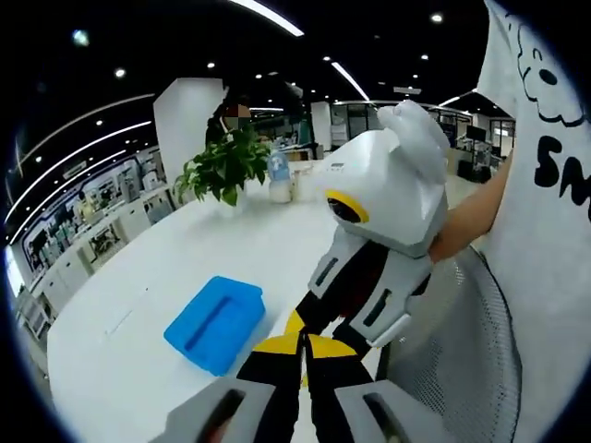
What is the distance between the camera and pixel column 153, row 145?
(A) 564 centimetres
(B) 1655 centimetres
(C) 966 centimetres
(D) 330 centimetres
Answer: (D)
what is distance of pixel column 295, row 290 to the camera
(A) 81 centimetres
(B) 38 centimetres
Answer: (B)
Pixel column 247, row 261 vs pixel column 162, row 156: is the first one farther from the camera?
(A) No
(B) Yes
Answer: (A)
